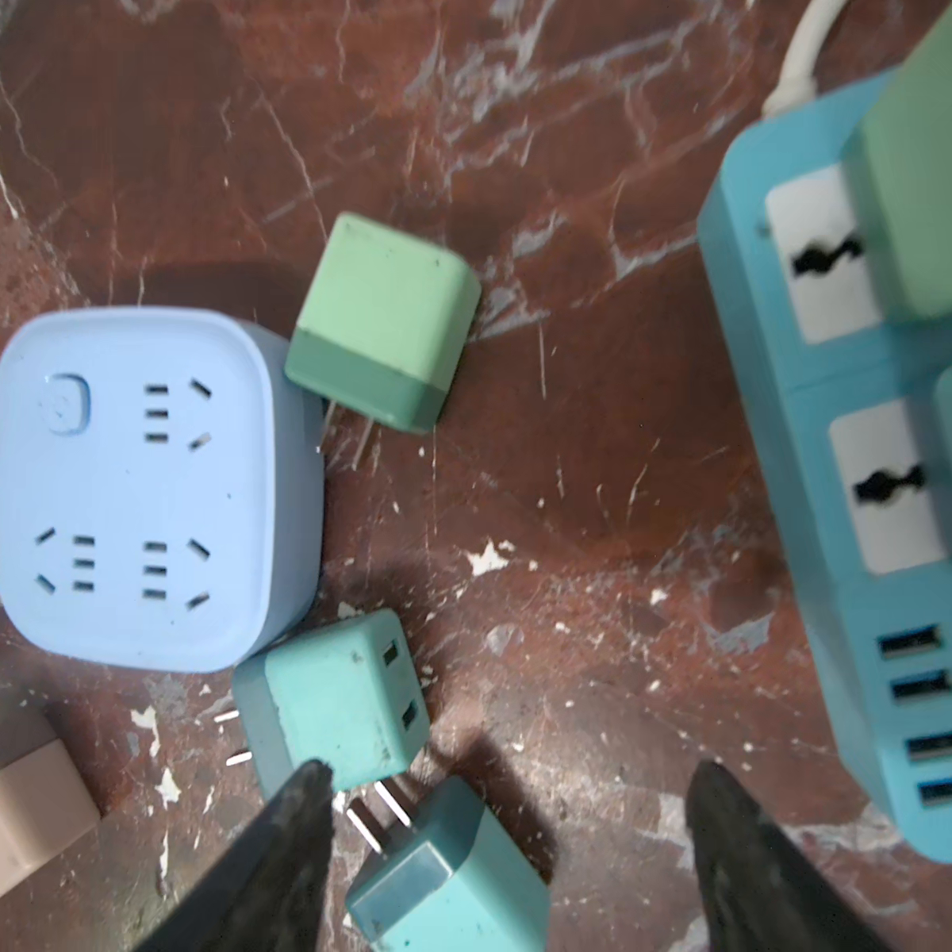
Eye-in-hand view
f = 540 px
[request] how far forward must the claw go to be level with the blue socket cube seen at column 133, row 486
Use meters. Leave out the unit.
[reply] 0.078
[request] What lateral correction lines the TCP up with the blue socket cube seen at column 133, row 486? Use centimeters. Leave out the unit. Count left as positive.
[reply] 10.5
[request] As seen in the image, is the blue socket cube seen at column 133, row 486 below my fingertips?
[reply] no
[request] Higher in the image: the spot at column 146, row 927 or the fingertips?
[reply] the fingertips
